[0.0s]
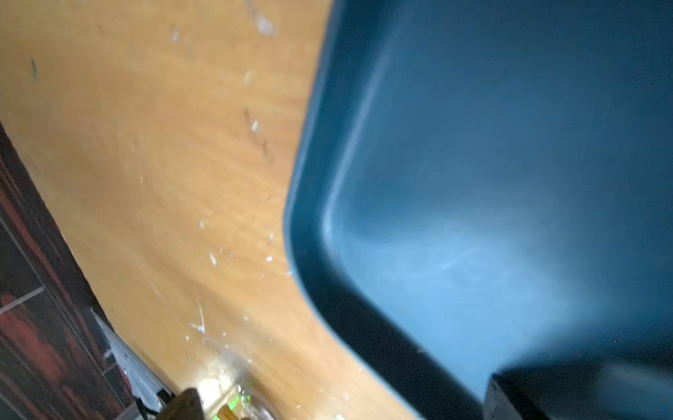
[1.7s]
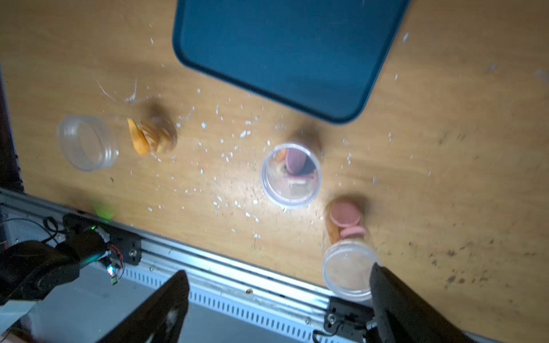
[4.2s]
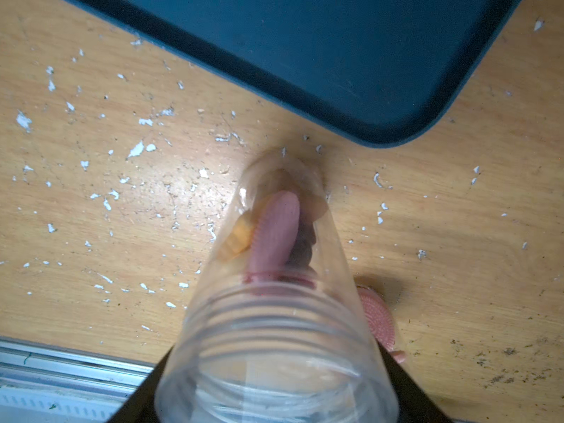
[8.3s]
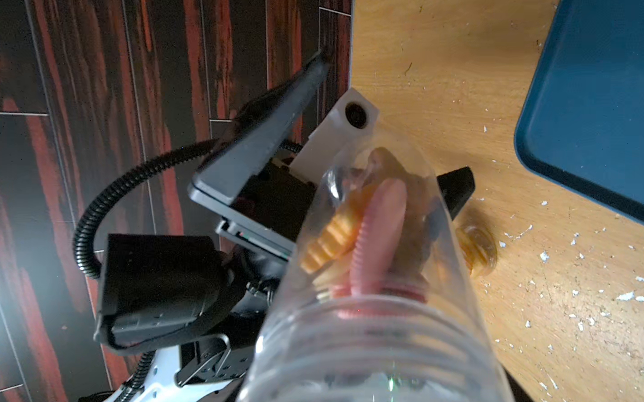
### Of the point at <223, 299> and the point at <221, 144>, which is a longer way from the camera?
point at <223, 299>

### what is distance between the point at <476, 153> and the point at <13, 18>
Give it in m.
0.676

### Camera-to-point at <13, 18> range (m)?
0.515

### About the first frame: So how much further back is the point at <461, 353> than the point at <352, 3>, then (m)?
0.025

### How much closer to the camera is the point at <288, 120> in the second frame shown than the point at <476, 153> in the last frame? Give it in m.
0.052

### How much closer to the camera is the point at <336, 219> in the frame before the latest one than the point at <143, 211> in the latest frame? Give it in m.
0.469

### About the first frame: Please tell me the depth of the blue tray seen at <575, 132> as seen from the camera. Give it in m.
0.057

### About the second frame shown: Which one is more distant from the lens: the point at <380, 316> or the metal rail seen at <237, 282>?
metal rail seen at <237, 282>

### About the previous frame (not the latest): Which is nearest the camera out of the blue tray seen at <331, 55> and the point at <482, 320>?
blue tray seen at <331, 55>

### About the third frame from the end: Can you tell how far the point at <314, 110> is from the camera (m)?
0.287

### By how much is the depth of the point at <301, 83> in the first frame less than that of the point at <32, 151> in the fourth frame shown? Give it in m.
0.475

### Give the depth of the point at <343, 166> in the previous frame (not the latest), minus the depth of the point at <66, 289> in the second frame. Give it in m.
-0.345

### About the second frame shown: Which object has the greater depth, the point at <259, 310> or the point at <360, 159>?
point at <259, 310>

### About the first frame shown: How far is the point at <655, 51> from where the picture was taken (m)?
0.047

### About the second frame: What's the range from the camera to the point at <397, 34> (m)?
0.248

